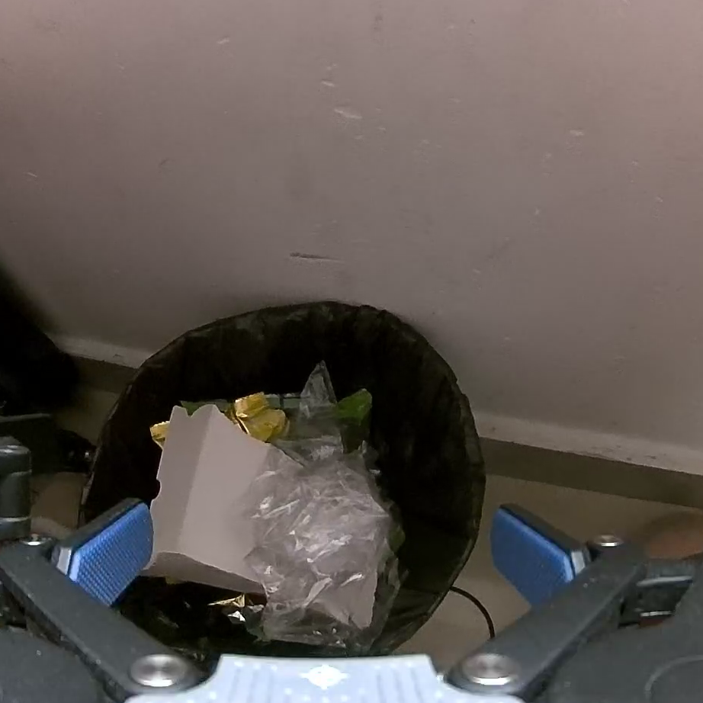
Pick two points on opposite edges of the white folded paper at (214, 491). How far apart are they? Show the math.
True size: about 12.7 cm
Edges: (200, 581), (227, 417)
Size in the image = sqrt((227 - 200)^2 + (581 - 417)^2) = 166 px
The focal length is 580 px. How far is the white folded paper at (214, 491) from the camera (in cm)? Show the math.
Distance = focal length * true size / size in the image = 580 * 12.7 / 166 = 44.4 cm
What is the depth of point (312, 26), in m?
0.221
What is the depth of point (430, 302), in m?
0.387
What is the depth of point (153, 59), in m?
0.254
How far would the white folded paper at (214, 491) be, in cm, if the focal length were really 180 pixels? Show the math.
Distance = focal length * true size / size in the image = 180 * 12.7 / 166 = 13.8 cm
